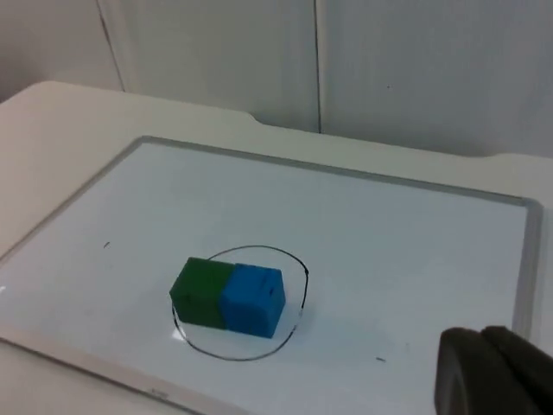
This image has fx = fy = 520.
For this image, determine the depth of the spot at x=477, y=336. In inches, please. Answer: 4.4
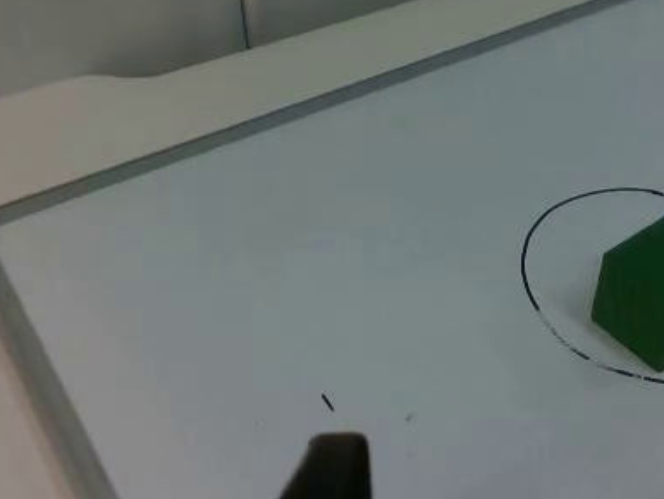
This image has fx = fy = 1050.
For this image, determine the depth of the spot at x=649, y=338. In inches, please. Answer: 20.1
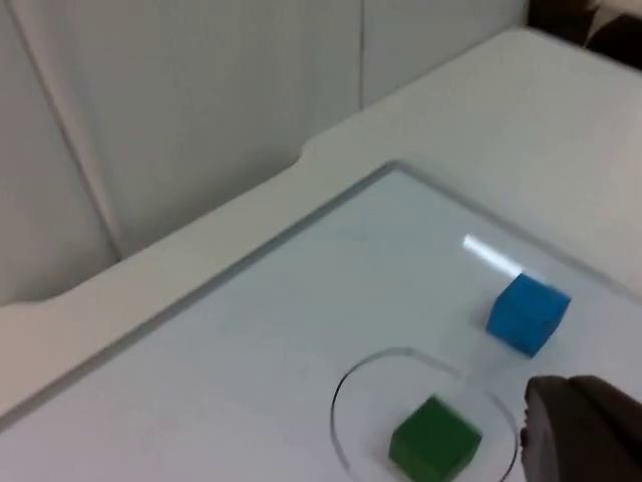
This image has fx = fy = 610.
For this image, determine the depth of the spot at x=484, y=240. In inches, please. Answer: 26.2
